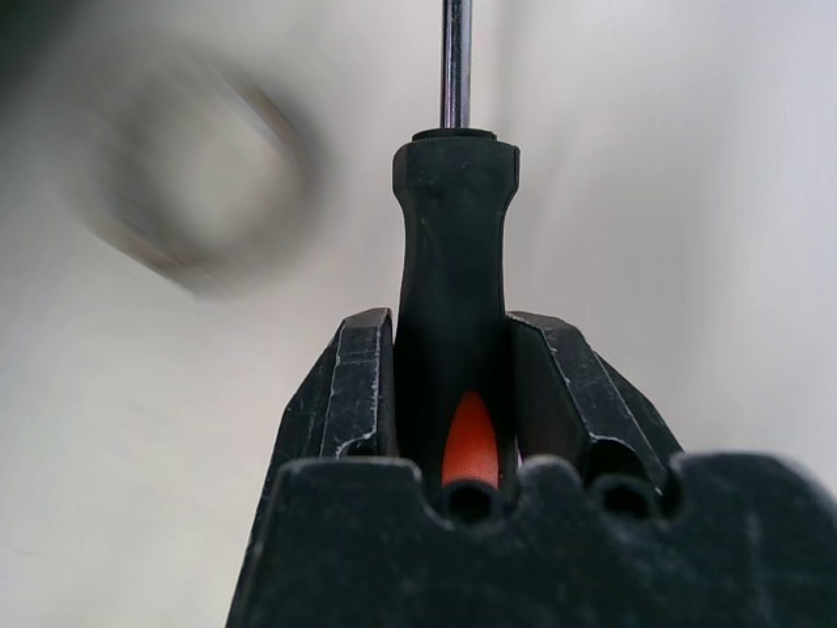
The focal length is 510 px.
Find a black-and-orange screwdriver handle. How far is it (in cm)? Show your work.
Position in the image: (454, 175)
Edges: (399, 310), (504, 310)
Apparent span = 504 - 399 = 105 px
Physical span ≈ 2.0 cm
Depth = focal length × physical span / apparent span = 510 × 2.0 / 105 = 9.7 cm
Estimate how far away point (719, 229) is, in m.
0.152
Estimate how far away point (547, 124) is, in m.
0.143
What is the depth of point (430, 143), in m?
0.094
